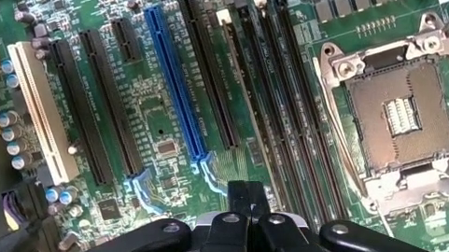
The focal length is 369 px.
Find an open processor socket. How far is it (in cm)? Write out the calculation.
Pixel: (400, 117)
Endpoints: (383, 46), (425, 197)
Size in pixels = sqrt((425 - 383)^2 + (197 - 46)^2) = 157 px
Actual size ≈ 8.5 cm
Depth = focal length * actual size / size in pixels = 369 * 8.5 / 157 = 20.0 cm
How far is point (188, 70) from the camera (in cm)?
21.6
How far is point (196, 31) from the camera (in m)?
0.205
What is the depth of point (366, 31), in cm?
20.4
